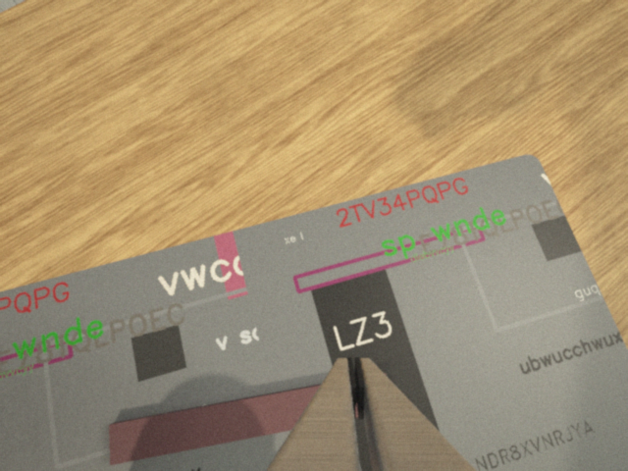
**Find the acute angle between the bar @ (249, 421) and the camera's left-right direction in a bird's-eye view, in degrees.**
~10°

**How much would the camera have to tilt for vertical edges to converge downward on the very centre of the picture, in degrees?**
~15°

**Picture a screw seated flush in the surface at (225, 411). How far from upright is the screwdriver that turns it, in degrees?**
~0°

